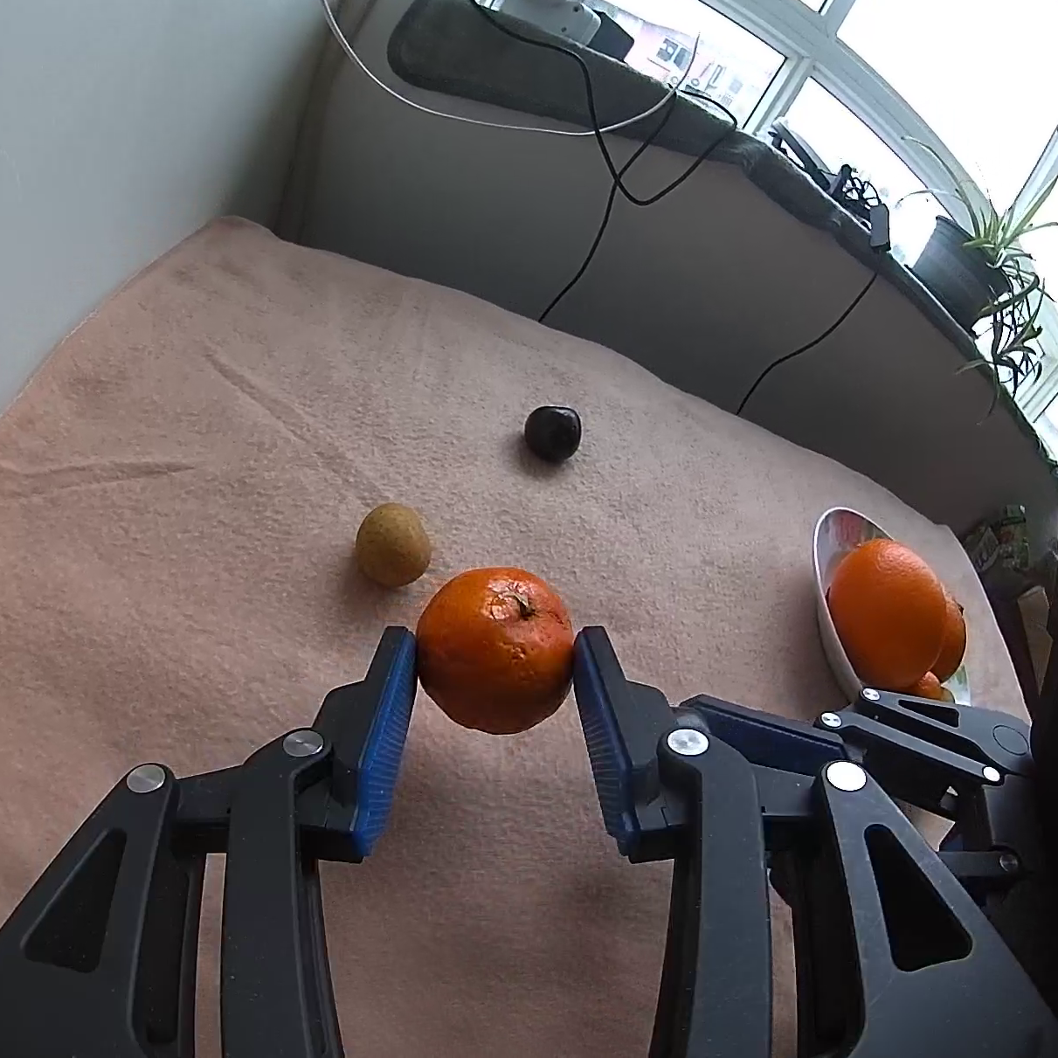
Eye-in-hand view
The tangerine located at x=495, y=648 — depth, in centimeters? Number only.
11.3
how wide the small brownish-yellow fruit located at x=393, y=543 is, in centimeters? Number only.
2.5
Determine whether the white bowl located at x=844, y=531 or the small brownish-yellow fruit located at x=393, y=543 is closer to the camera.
small brownish-yellow fruit
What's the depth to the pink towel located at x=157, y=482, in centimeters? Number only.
16.3
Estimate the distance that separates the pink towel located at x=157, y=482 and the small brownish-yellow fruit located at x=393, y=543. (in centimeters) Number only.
8.9
